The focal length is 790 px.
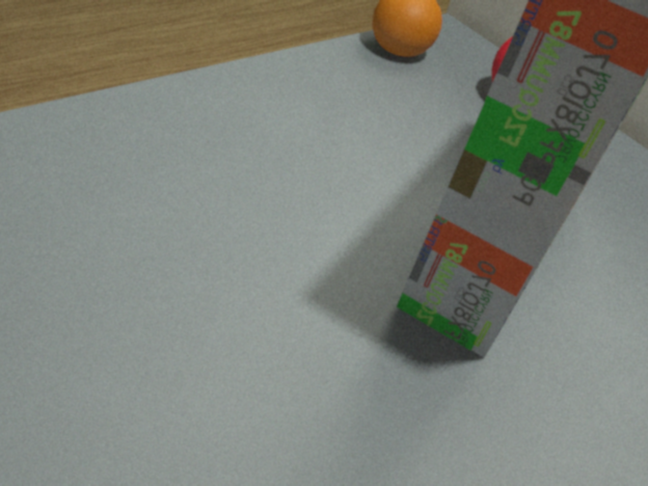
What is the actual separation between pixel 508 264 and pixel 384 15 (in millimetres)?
335

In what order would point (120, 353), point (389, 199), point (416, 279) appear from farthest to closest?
1. point (389, 199)
2. point (416, 279)
3. point (120, 353)

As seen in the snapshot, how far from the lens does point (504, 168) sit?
0.395m

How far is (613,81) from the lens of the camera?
34.7 centimetres

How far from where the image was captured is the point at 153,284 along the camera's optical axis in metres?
0.448

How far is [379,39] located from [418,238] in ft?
0.794

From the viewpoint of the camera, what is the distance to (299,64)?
665 millimetres

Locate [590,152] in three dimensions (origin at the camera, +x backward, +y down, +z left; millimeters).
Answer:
(-368, -42, -123)

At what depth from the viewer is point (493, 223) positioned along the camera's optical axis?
1.359ft

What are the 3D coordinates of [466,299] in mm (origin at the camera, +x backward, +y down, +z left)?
(-449, 32, -80)

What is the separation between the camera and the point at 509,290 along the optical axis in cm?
43.1

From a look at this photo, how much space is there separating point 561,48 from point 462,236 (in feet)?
0.383

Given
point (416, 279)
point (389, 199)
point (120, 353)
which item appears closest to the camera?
point (120, 353)

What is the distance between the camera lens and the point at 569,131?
368mm

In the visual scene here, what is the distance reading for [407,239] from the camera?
1.736ft

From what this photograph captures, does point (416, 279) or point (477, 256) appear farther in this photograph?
point (416, 279)

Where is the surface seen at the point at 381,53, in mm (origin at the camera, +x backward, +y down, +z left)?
(-711, -170, -51)

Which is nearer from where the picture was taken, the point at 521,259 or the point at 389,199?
the point at 521,259

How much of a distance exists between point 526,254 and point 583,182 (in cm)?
5.3

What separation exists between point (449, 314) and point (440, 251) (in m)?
0.043

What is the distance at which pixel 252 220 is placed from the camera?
507mm

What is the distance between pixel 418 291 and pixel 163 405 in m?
0.162
